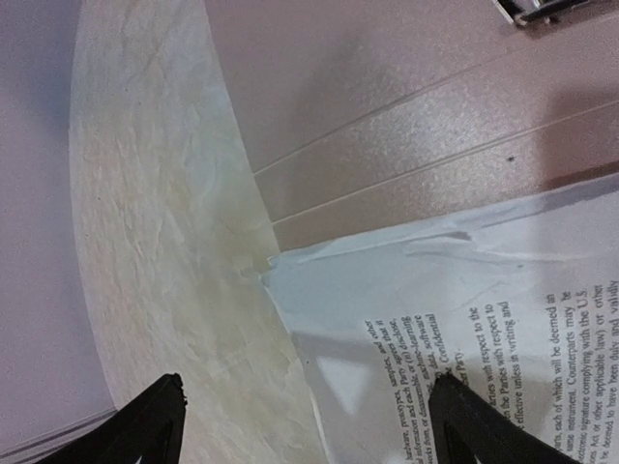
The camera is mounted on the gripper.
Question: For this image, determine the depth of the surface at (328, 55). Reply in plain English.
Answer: The surface at (328, 55) appears at a camera distance of 3.9in.

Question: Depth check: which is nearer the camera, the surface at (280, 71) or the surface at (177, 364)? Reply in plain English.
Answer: Between the surface at (177, 364) and the surface at (280, 71), the nearer to the camera turns out to be the surface at (280, 71).

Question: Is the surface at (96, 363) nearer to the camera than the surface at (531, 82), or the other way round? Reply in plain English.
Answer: Comparing how far the surface at (531, 82) and the surface at (96, 363) are from the camera, the nearer is the surface at (531, 82).

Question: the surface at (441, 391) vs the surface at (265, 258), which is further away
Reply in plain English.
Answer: Between the surface at (441, 391) and the surface at (265, 258), the one lying at greater depth is the surface at (265, 258).

